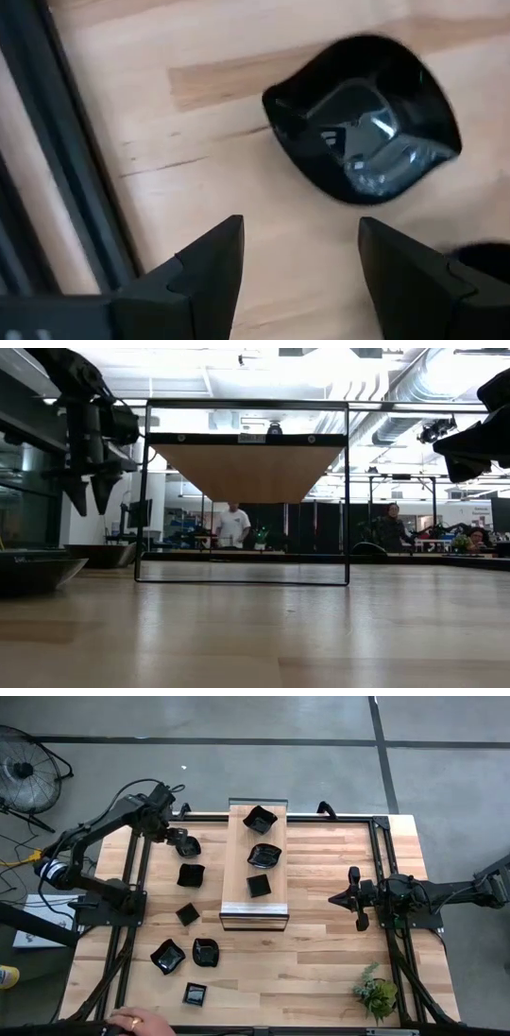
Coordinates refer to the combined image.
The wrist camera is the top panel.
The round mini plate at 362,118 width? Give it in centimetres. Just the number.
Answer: 8.8
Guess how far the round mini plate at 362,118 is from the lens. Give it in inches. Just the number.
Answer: 7.5
